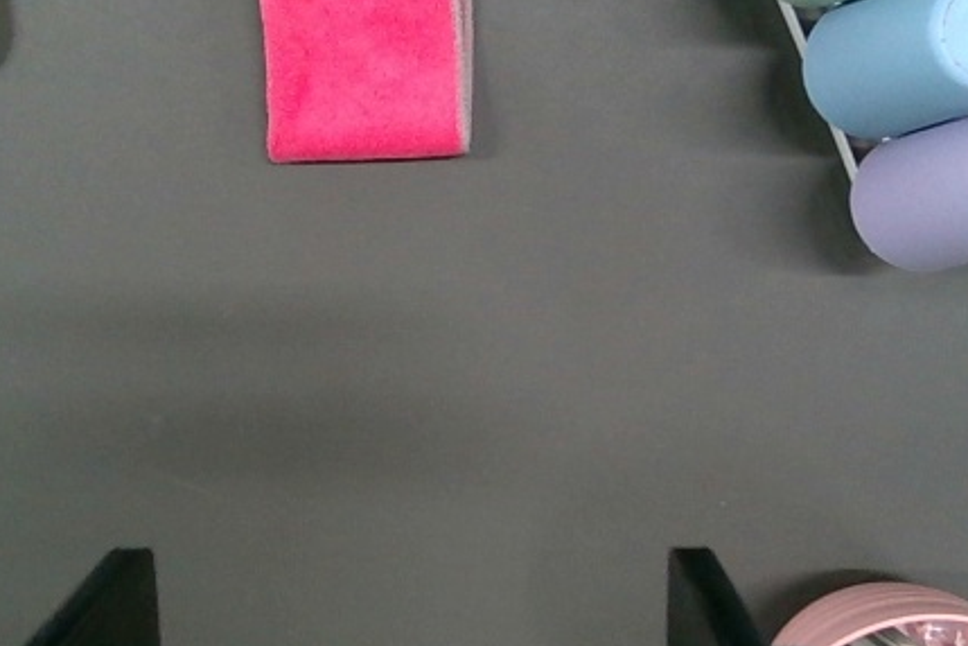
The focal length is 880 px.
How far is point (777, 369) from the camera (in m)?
0.56
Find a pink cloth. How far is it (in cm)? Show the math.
Position in the image: (368, 39)
Edges: (266, 58), (469, 52)
Size in pixels = √((469 - 266)² + (58 - 52)²) = 203 px
True size ≈ 12.0 cm
Distance = focal length · true size / size in pixels = 880 · 12.0 / 203 = 52.0 cm
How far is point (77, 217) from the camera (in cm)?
55.7
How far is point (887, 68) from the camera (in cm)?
40.4
